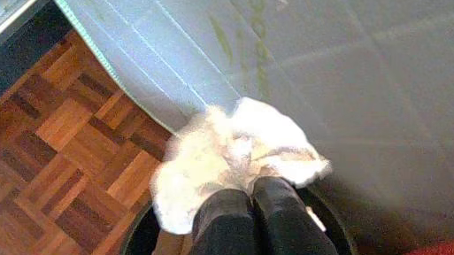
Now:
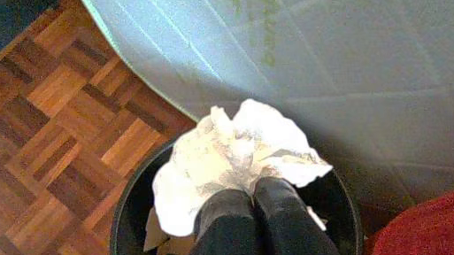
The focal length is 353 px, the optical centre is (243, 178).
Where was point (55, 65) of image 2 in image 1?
[62, 100]
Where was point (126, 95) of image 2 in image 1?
[131, 127]
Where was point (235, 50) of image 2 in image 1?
[232, 94]
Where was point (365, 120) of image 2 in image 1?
[361, 163]
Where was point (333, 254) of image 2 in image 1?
on the gripper
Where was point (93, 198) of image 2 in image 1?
[99, 231]
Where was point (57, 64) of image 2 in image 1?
[64, 98]
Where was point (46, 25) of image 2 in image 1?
[53, 60]
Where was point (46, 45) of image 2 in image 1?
[53, 80]
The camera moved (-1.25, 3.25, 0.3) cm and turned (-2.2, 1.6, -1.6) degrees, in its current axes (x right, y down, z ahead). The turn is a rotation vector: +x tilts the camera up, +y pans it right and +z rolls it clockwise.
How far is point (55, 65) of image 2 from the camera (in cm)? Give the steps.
Match in image 1: (62, 100)
Lens distortion: small
Without the rotation = (62, 100) rotated by (2.2, -1.6, 1.6) degrees = (50, 79)
Shift in y = 79 - 65 = 14 px
Pixels from centre = 79 - 178 = -99 px
Depth = (focal length · move down - pixels from centre · move ahead) / shift = (353 · 3.25 - (-99) · 0.3) / 14 = (1147.25 - (-29.7)) / 14 = 1176.95 / 14 = 84.1 cm
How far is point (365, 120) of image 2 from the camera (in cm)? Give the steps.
Match in image 1: (361, 163)
Lens distortion: small
Without the rotation = (361, 163) rotated by (2.2, -1.6, 1.6) degrees = (351, 153)
Shift in y = 153 - 120 = 33 px
Pixels from centre = 153 - 178 = -25 px
Depth = (focal length · move down - pixels from centre · move ahead) / shift = (353 · 3.25 - (-25) · 0.3) / 33 = (1147.25 - (-7.5)) / 33 = 1154.75 / 33 = 35.0 cm
